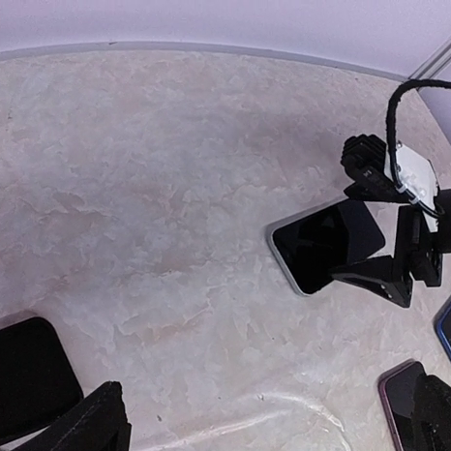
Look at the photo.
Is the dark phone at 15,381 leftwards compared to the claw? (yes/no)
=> yes
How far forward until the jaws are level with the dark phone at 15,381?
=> 5.6 centimeters
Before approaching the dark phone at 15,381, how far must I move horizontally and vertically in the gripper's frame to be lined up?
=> left by 17.8 centimeters, down by 8.8 centimeters
